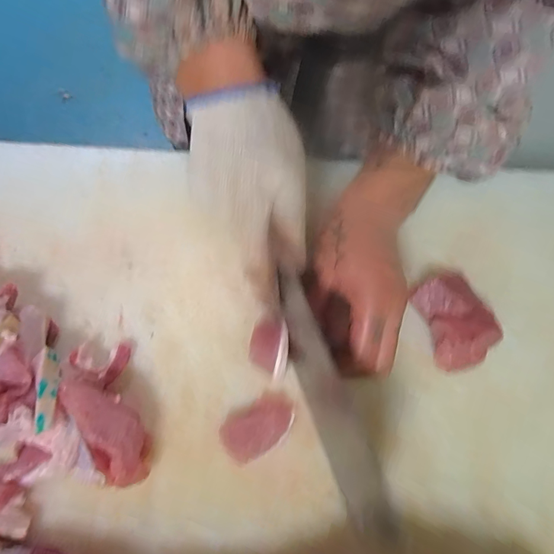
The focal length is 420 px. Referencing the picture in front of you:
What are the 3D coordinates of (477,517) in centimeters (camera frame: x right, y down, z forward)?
(14.5, 17.4, 32.5)

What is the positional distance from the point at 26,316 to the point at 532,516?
42.6 centimetres

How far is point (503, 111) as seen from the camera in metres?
0.300

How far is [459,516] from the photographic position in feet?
1.055

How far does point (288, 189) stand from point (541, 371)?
28.3 cm

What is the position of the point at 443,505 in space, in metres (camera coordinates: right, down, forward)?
(0.120, 0.165, 0.323)

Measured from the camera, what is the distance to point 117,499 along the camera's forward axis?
301mm

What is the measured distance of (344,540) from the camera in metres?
0.309

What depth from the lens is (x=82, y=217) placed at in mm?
418

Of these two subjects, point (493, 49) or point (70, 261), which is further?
point (70, 261)

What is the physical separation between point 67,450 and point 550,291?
438 mm

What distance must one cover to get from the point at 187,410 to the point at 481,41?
349 millimetres

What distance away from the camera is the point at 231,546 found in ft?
0.982

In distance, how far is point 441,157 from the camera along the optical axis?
32.2 centimetres

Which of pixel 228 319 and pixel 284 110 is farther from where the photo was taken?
pixel 228 319

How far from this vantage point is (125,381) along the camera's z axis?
0.346 metres

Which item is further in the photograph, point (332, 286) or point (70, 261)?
point (70, 261)

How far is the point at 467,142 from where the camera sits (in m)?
0.304

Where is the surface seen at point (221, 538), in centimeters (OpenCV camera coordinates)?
(-3.9, 18.0, 30.1)

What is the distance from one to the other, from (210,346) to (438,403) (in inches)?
7.71

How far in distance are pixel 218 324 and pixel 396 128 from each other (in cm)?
22.0
